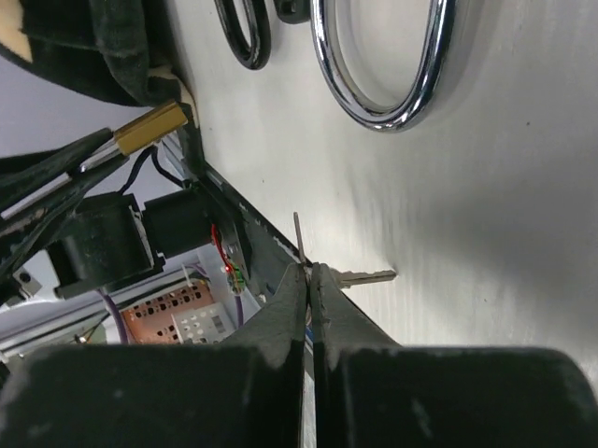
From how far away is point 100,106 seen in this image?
2.047 feet

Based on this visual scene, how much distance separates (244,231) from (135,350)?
0.31 metres

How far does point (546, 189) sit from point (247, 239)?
0.28 m

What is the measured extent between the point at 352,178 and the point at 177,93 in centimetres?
24.7

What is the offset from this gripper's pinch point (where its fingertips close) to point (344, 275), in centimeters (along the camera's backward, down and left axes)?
(-2.7, 0.5, -1.6)

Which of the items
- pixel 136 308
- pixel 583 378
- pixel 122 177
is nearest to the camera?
pixel 583 378

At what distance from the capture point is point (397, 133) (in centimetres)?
12.2

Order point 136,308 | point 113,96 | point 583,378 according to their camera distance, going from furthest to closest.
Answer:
point 136,308, point 113,96, point 583,378

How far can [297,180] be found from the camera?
207 mm

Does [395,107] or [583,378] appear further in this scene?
[395,107]

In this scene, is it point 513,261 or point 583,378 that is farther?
point 513,261

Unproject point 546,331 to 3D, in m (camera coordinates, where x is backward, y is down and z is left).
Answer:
(-0.096, 0.027, -0.061)

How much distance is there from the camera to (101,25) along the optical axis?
0.990 feet

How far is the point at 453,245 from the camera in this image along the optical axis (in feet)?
0.38

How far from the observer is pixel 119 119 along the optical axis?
64.2 cm

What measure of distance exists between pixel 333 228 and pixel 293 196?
0.04m

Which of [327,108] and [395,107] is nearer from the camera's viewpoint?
[395,107]

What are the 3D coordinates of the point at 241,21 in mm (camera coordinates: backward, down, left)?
(-195, -98, 27)

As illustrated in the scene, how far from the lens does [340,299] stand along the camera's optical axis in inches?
4.16

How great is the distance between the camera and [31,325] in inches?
27.11

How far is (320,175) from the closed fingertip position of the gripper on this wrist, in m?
0.05

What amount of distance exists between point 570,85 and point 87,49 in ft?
1.17

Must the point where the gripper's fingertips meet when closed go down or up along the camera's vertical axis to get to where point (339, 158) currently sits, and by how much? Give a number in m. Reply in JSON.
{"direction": "up", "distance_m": 0.043}

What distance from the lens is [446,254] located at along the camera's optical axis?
121mm

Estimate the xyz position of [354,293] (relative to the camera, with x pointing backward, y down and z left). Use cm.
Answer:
(-19.4, 3.3, -2.7)

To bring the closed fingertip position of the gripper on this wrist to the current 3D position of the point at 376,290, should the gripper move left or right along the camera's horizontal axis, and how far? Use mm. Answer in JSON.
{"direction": "right", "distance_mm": 29}
